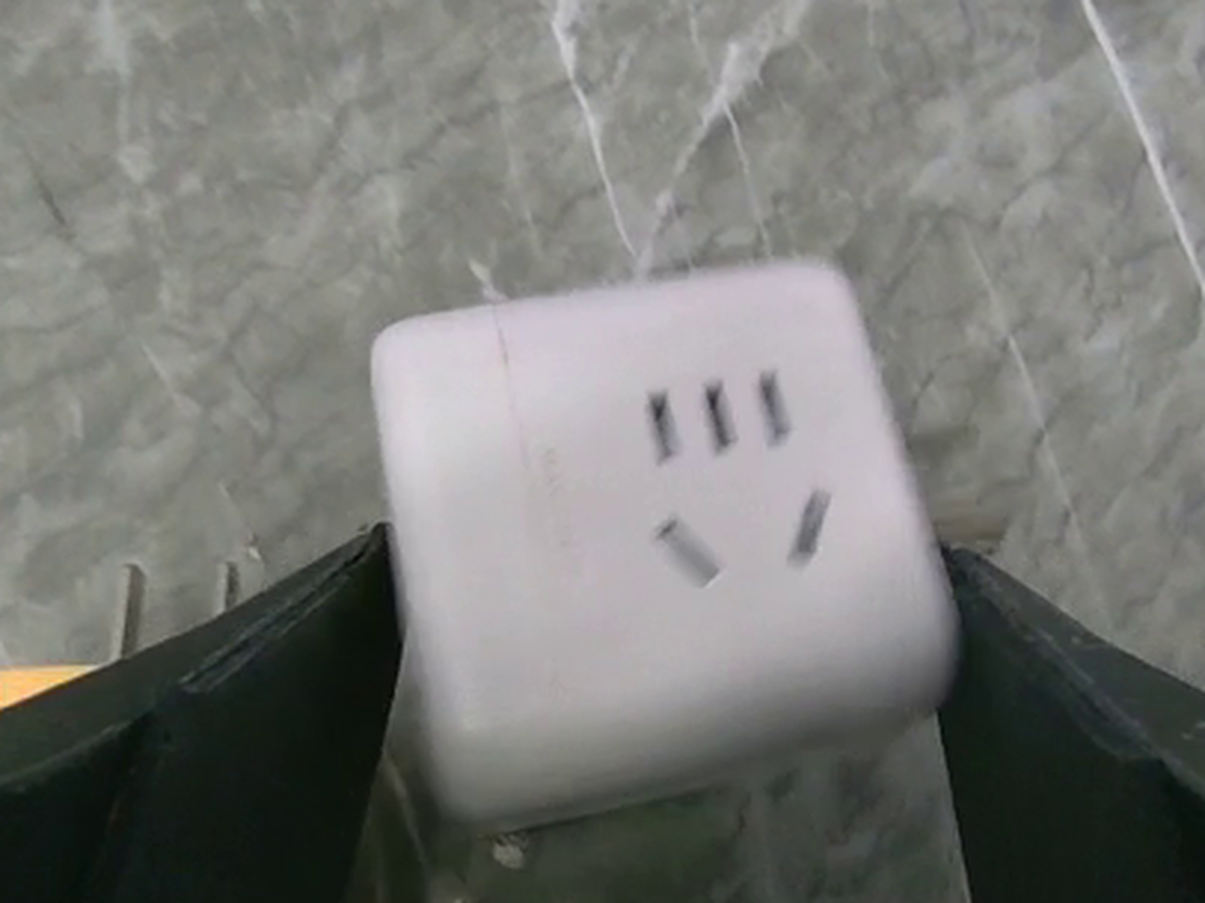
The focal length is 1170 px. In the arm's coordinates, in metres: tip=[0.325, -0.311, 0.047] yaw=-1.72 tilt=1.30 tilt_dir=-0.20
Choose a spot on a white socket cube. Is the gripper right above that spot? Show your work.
White socket cube: at (642, 512)
Spot straight below the gripper: (665, 567)
Gap right in the picture ~ -0.005 m
Gap up in the picture ~ -0.002 m
Picture right, in the arm's axes = (cos(yaw), sin(yaw)) = (cos(-1.72), sin(-1.72)) = (-0.149, -0.989)
Picture up, in the arm's axes = (-sin(yaw), cos(yaw)) = (0.989, -0.149)
Move = gap right * picture right + gap up * picture up = -0.005 * (-0.149, -0.989) + (-0.002) * (0.989, -0.149) = (-0.001, 0.005) m
New position = tip + move = (0.325, -0.311) + (-0.001, 0.005) = (0.324, -0.306) m
Length of the move = sqrt((-0.001)**2 + 0.005**2) = 0.005 m
Lined up (within 0.02 m)? 0.005 < 0.02, so yes
